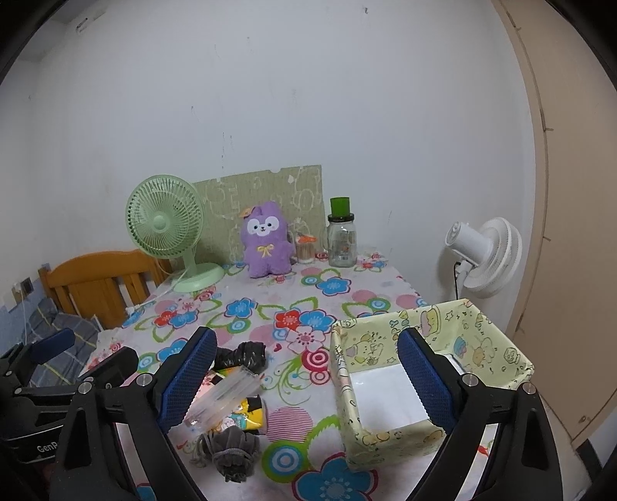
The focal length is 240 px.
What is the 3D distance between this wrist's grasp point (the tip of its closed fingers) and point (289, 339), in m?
0.283

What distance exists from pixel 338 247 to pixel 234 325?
1.107 feet

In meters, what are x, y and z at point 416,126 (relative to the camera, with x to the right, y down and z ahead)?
(0.368, -0.461, 0.636)

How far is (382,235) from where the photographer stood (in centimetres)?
77.4

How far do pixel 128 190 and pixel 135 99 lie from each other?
342mm

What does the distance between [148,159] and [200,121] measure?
22.1 cm

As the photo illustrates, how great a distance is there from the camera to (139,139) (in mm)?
578

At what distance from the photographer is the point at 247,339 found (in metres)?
0.401

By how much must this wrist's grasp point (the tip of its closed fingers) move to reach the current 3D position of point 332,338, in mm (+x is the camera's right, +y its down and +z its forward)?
(27, 44, 118)

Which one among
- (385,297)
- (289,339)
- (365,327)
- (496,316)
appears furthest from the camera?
(496,316)

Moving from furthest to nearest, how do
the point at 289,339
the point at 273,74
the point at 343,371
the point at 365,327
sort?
the point at 273,74, the point at 289,339, the point at 365,327, the point at 343,371

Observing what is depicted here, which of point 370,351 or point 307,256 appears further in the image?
point 307,256

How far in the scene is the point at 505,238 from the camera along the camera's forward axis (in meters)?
0.542

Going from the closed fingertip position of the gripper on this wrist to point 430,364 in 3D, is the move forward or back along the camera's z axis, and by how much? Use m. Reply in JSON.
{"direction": "back", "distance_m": 0.049}

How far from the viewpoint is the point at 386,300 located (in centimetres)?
47.4

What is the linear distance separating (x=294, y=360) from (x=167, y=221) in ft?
1.375

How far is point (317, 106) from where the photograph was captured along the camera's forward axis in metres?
0.607

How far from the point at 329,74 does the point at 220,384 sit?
821mm

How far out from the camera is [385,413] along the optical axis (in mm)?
224

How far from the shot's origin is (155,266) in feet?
2.323

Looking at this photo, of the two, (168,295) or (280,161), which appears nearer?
(168,295)

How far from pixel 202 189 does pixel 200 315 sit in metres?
0.413

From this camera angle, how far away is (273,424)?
0.241 meters

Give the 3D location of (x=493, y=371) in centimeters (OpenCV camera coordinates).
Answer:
(21.9, 12.6, 19.2)

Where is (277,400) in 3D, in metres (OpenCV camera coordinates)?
(-0.039, 0.181, 0.276)

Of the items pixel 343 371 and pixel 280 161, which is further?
pixel 280 161

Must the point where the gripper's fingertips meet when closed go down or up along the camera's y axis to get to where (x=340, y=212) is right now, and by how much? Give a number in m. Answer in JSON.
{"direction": "up", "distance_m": 0.169}
